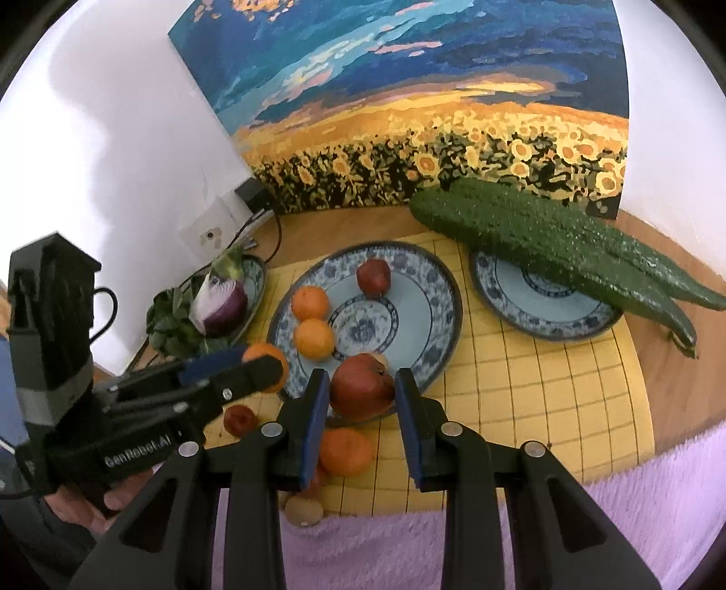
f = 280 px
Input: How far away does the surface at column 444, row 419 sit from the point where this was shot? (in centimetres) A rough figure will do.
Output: Somewhere near 8 centimetres.
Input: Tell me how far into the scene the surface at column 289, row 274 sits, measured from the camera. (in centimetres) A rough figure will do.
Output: Its depth is about 33 centimetres.
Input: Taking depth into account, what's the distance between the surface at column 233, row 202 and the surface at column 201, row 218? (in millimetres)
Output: Straight line: 59 millimetres.
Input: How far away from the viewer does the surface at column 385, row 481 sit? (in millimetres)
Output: 161 millimetres.
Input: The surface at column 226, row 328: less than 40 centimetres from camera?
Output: yep
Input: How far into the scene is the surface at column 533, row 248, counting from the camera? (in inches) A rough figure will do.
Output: That's 7 inches.
